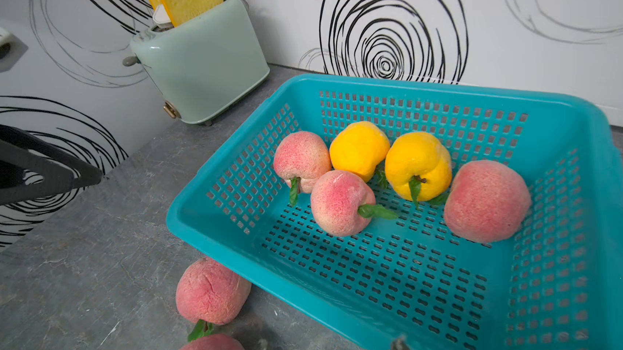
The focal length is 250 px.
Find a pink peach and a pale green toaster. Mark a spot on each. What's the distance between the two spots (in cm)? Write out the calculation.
Pink peach: pixel (487, 204), depth ≈ 22.4 cm
Pale green toaster: pixel (202, 59), depth ≈ 47.2 cm
Gap across the image ≈ 46.1 cm
Depth gap = 47.2 - 22.4 = 24.8 cm
Straight-line distance = √(gap across the image² + depth gap²) = √(46.1² + 24.8²) = 52.3 cm
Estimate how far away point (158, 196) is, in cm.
43.3
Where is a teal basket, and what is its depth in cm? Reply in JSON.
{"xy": [519, 317], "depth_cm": 19.9}
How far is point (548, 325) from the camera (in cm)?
16.8
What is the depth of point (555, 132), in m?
0.245
